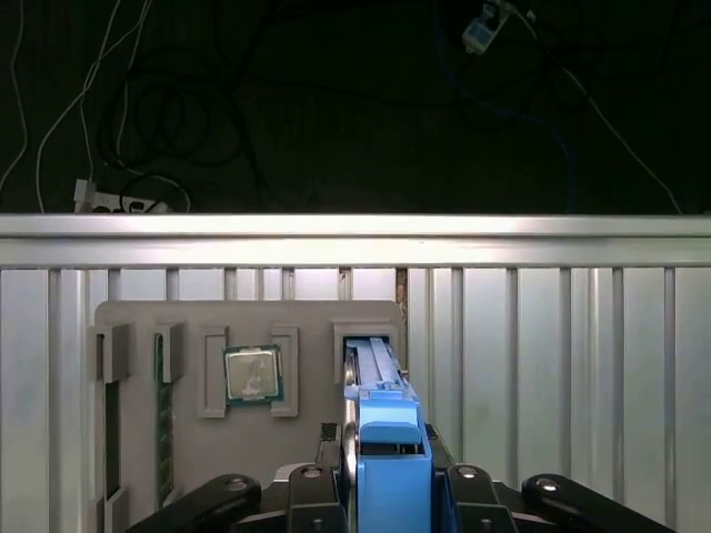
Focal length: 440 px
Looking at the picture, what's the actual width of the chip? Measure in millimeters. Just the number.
35

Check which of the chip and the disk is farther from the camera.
chip

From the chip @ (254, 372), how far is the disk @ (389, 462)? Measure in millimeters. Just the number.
184

